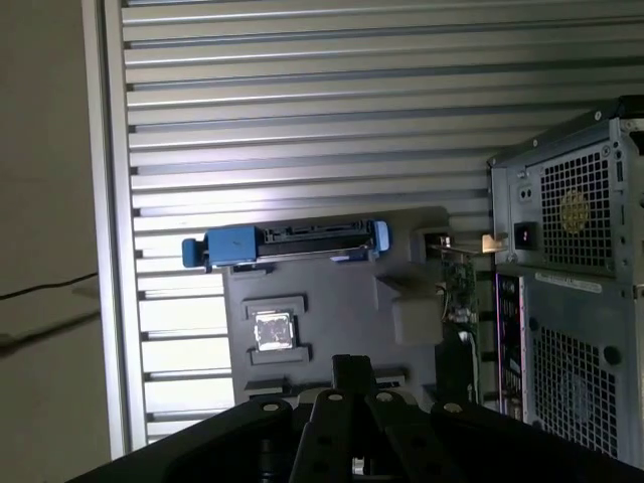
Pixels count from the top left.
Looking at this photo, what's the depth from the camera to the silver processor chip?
about 0.362 m

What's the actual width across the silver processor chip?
about 0.035 m

